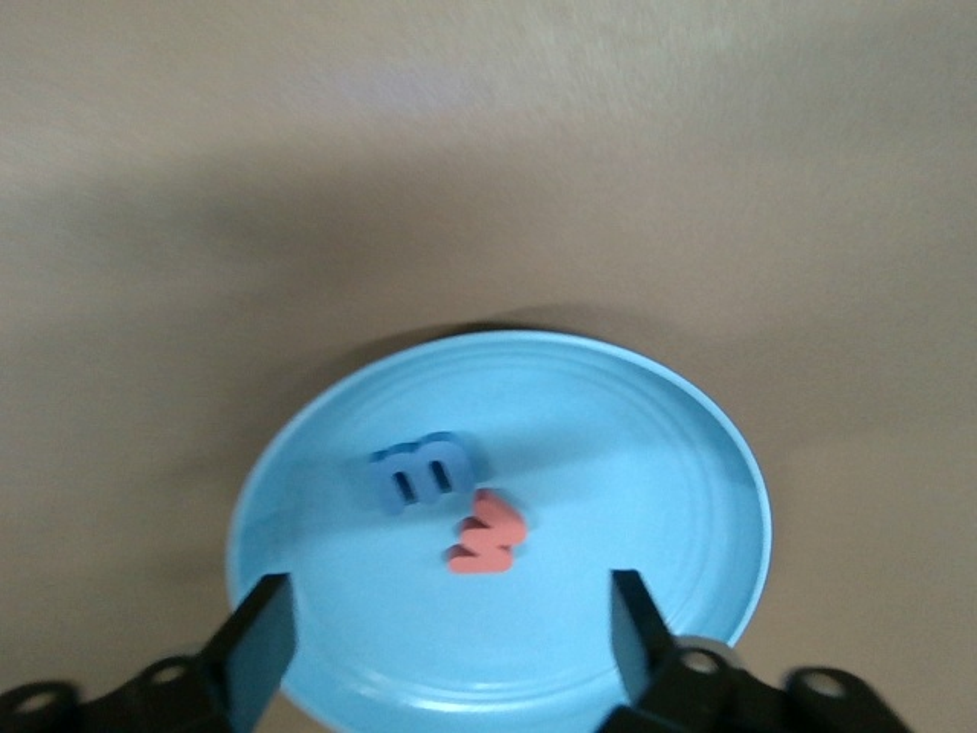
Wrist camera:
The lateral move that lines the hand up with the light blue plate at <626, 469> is 6.3 cm right.
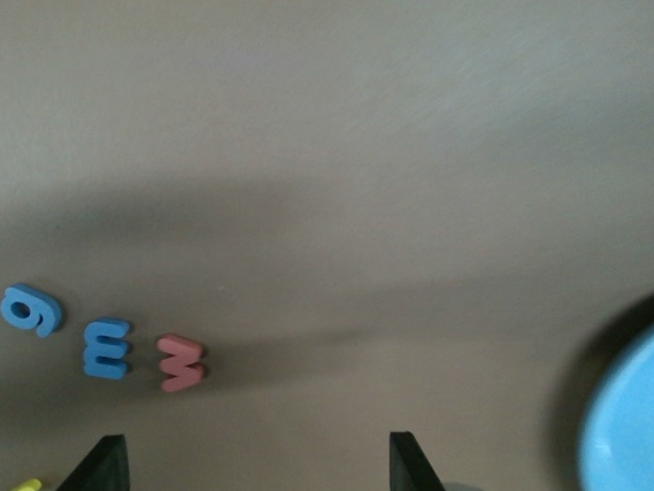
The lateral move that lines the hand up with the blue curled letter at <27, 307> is 14.9 cm left.
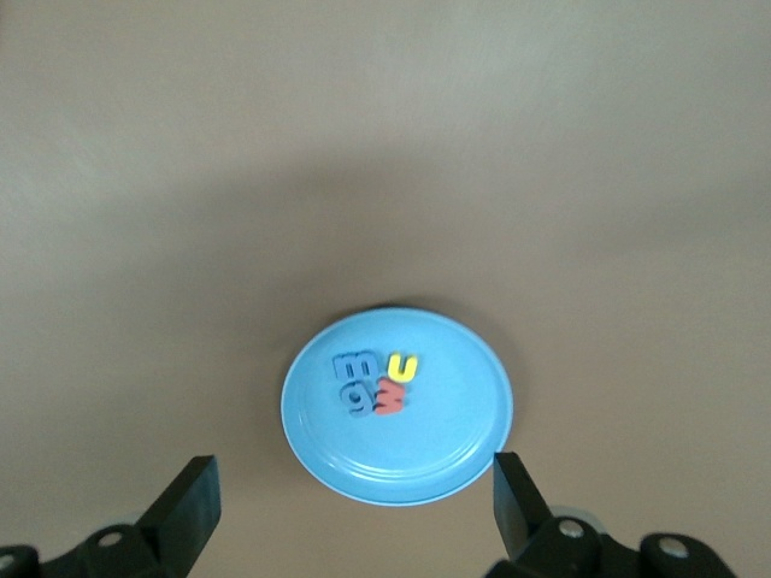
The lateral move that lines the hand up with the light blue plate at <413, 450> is 3.7 cm right.
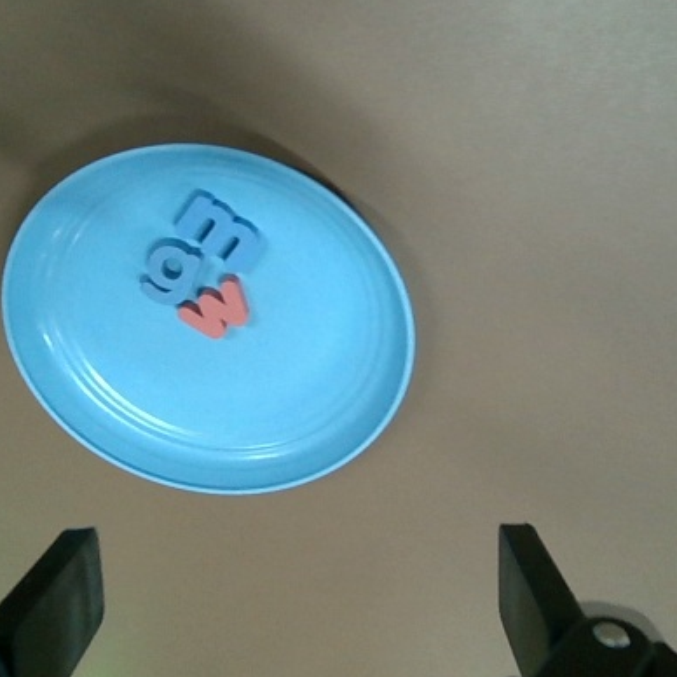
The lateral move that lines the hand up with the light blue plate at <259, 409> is 3.4 cm left.
